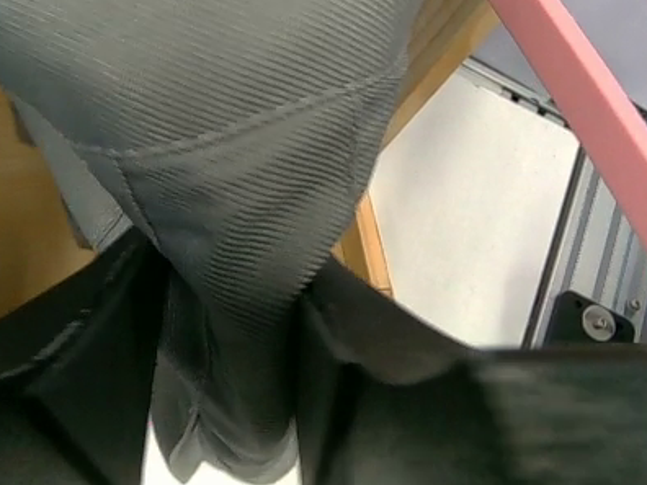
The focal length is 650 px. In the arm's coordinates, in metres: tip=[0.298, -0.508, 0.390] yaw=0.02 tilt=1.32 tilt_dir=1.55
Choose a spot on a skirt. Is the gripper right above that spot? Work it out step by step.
Skirt: pixel (201, 33)
Spot straight below the gripper: (225, 228)
Offset right in the image ≈ -0.012 m
Offset up in the image ≈ 0.001 m
Image right, in the arm's axes = (cos(yaw), sin(yaw)) = (cos(0.02), sin(0.02)) = (1.000, 0.020)
Image up, in the arm's axes = (-sin(yaw), cos(yaw)) = (-0.020, 1.000)
Move = offset right × image right + offset up × image up = -0.012 × (1.000, 0.020) + 0.001 × (-0.020, 1.000) = (-0.012, 0.001) m
New position = tip + move = (0.298, -0.508) + (-0.012, 0.001) = (0.286, -0.507) m
Length of the move = √((-0.012)² + 0.001²) = 0.012 m
Lined up (within 0.02 m)? 0.012 < 0.02, so yes
